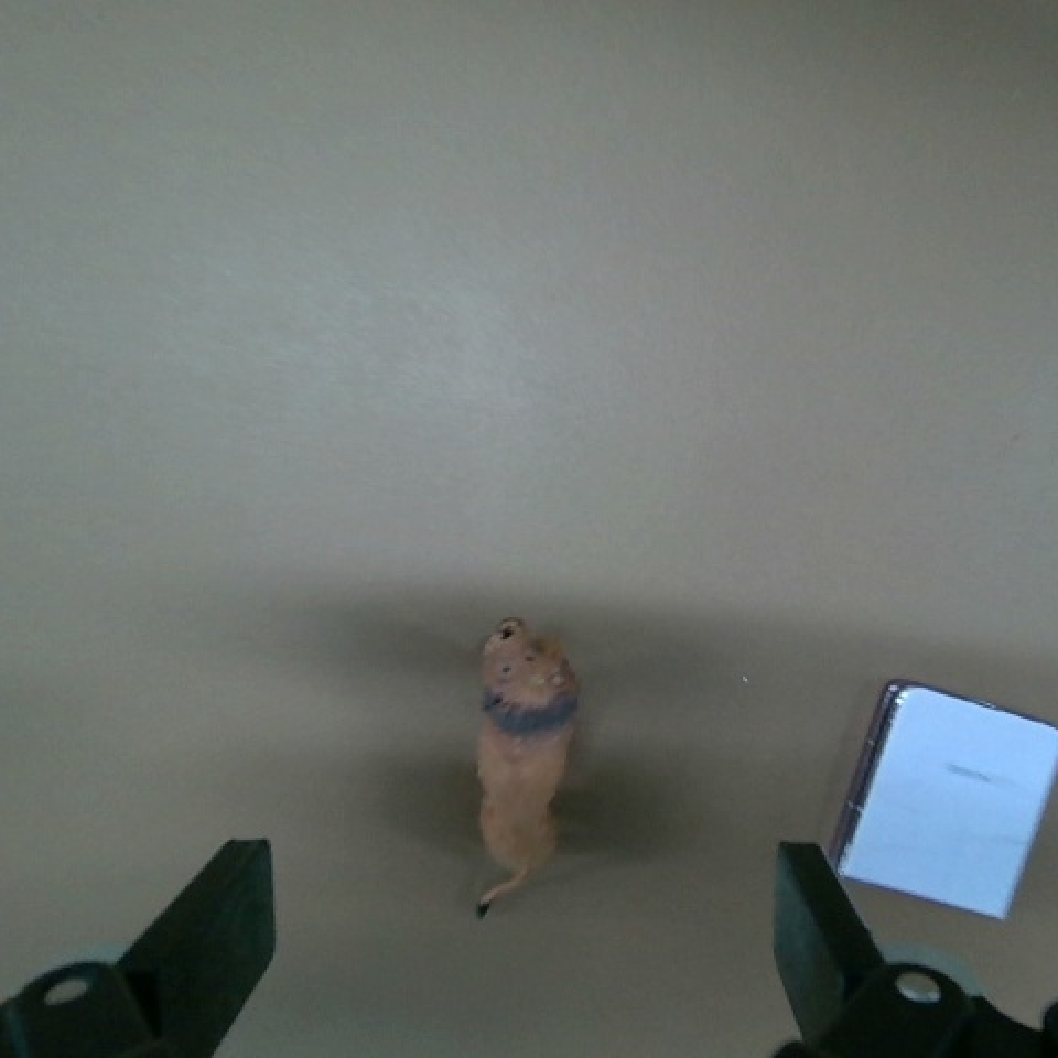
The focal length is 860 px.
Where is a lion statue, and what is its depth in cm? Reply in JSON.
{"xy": [523, 761], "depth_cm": 29.1}
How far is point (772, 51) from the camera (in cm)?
33.3
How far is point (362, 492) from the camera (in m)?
0.330
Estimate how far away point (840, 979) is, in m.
0.113
